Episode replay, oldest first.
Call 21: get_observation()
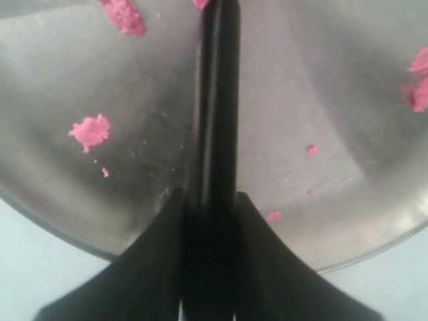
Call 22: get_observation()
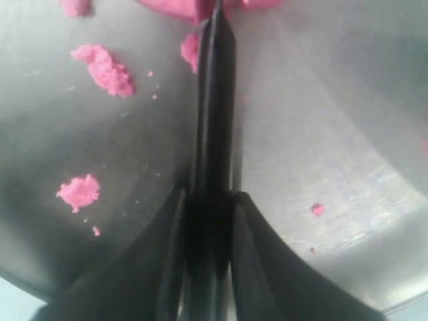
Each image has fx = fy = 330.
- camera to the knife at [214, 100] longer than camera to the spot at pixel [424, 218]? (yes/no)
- no
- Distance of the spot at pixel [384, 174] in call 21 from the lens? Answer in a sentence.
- The z-distance from the camera to the spot at pixel [384, 174] in call 21 is 0.148 metres.
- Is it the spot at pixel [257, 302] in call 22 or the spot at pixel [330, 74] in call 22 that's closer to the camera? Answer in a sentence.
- Checking the spot at pixel [257, 302] in call 22 against the spot at pixel [330, 74] in call 22, the one with less depth is the spot at pixel [257, 302] in call 22.
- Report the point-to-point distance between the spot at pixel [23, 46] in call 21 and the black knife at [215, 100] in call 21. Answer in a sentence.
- The black knife at [215, 100] in call 21 lies at a distance from the spot at pixel [23, 46] in call 21 of about 0.074 metres.
